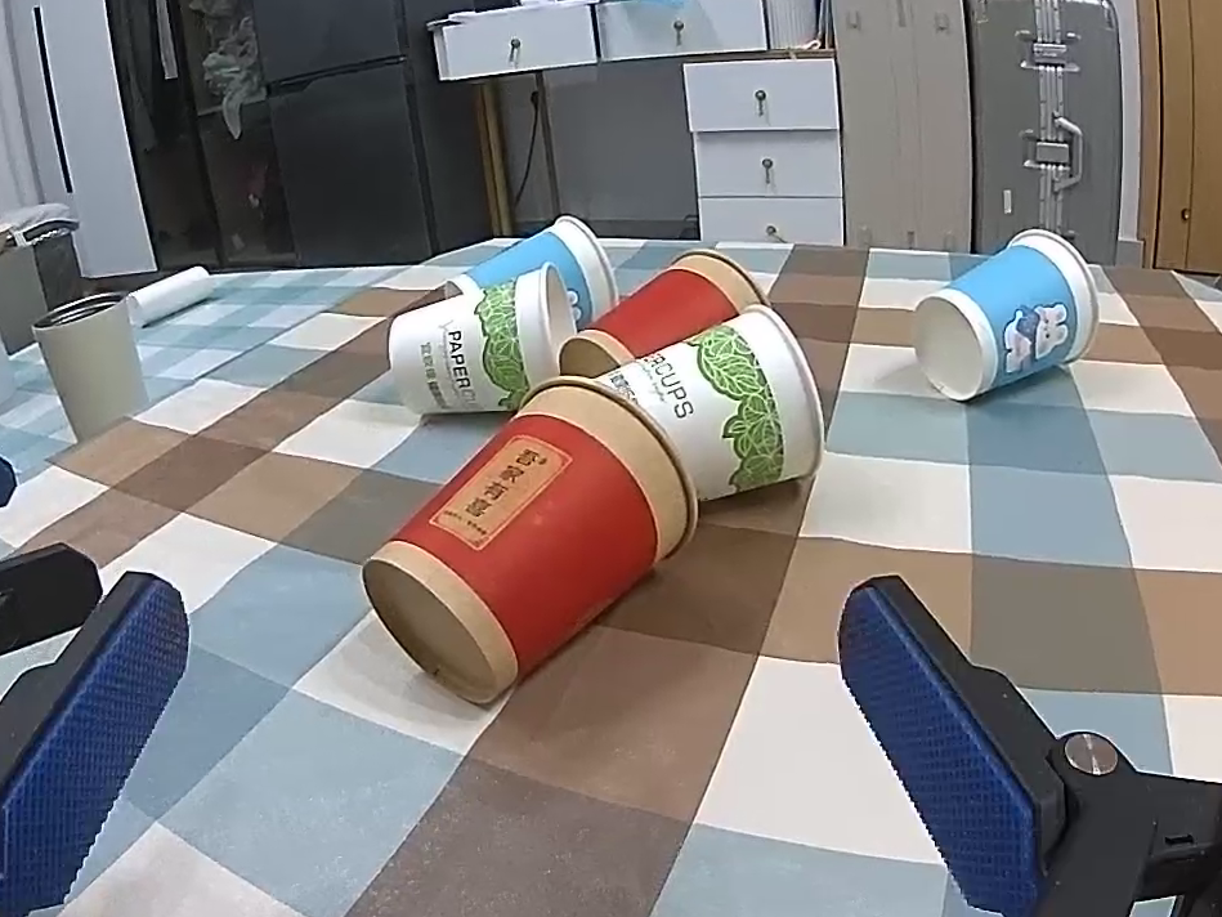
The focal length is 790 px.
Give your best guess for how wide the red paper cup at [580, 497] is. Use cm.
5.8

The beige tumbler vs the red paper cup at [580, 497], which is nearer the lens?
red paper cup

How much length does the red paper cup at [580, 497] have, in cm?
9.9

